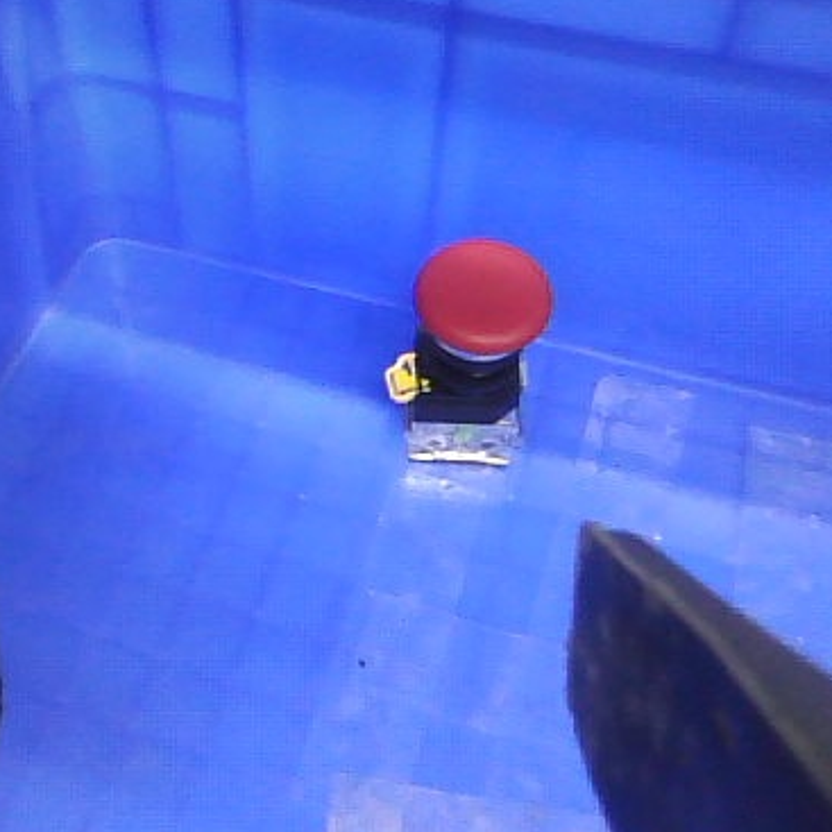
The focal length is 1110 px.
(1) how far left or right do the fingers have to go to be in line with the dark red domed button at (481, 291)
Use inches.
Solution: right 2.2 in
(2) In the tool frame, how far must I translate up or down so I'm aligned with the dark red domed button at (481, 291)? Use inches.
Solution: down 1.2 in
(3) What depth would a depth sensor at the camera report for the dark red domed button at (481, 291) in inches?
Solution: approx. 12.2 in
